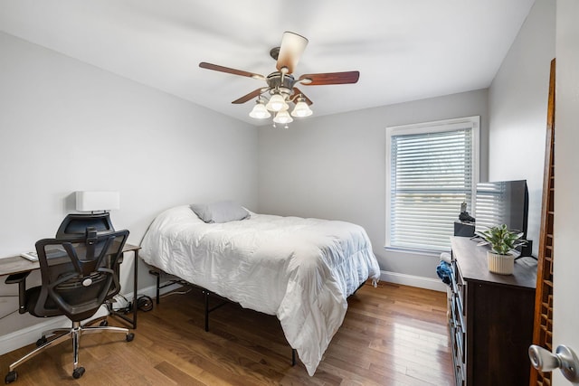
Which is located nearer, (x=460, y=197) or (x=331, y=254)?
(x=331, y=254)

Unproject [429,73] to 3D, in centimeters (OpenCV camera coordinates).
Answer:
(150, -128, 257)

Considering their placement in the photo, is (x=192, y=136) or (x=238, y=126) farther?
(x=238, y=126)

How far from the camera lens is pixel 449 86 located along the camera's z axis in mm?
2863

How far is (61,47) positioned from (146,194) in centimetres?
157

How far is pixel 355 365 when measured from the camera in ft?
6.00

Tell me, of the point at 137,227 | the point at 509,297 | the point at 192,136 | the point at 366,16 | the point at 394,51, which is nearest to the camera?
the point at 509,297

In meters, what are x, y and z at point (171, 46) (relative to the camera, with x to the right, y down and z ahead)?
(-1.05, -1.30, 2.13)

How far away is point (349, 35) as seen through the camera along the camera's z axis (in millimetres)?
1938

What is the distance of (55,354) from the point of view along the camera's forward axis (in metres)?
1.94

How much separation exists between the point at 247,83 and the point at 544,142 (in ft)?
8.64

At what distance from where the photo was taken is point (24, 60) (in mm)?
2053

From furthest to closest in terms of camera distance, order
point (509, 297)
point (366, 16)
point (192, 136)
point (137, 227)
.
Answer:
point (192, 136)
point (137, 227)
point (366, 16)
point (509, 297)

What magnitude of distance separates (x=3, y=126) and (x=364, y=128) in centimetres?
385

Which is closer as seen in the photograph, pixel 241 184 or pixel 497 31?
pixel 497 31

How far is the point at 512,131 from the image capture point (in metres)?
1.97

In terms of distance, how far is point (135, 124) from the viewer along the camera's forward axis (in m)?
2.81

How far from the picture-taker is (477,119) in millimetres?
2936

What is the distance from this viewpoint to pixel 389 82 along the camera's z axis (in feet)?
9.09

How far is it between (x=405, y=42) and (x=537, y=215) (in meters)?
1.62

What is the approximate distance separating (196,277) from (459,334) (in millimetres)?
2136

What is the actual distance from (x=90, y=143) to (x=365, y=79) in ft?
9.83

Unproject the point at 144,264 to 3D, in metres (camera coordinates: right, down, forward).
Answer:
(-1.80, 0.89, 2.97)
